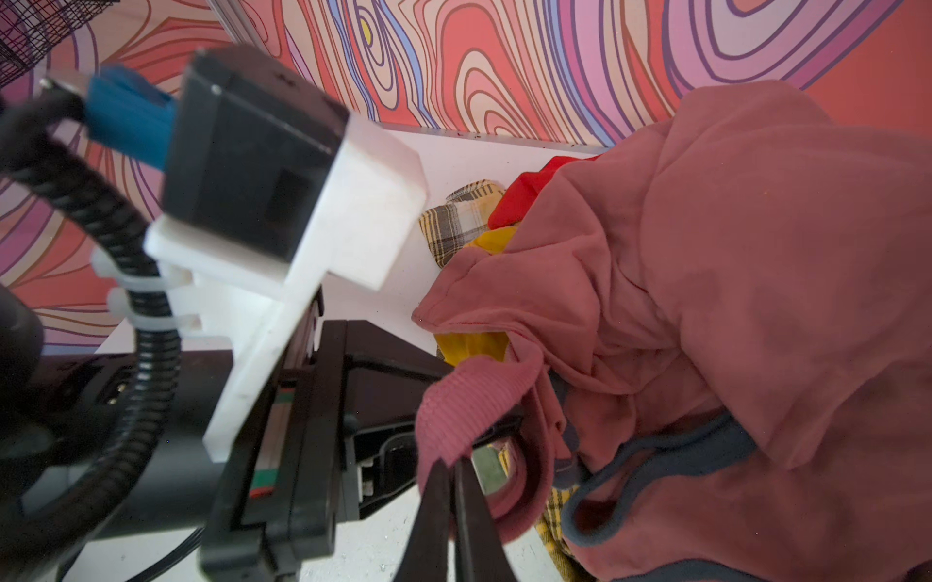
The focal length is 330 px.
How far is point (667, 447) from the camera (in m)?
0.185
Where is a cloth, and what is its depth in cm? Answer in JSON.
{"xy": [451, 223], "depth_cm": 42.8}
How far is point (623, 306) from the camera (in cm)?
20.5
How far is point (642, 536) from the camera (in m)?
0.188
